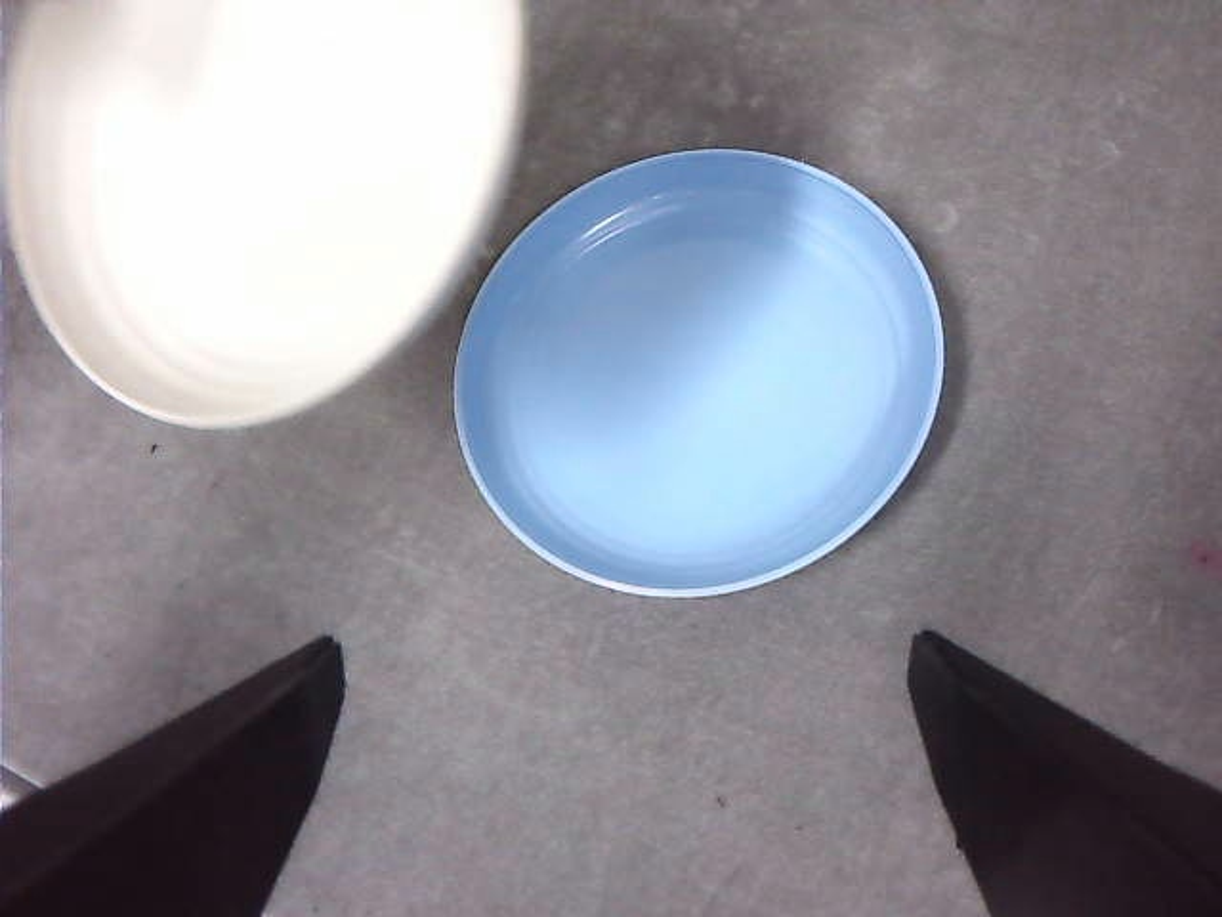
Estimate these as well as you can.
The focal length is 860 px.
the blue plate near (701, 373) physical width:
199mm.
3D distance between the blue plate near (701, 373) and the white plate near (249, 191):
187mm.
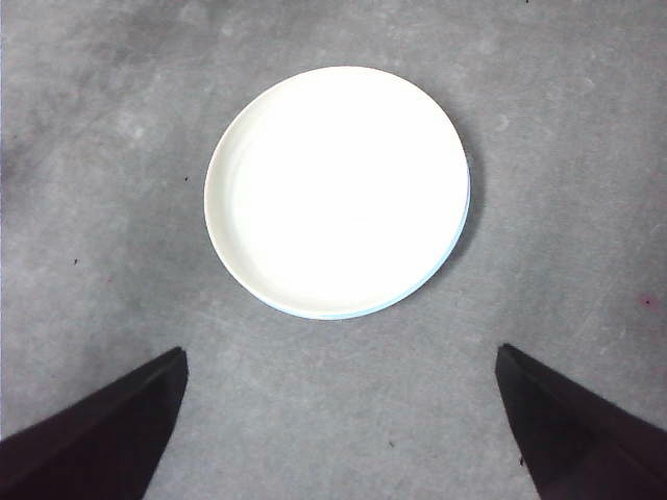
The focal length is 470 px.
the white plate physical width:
213mm.
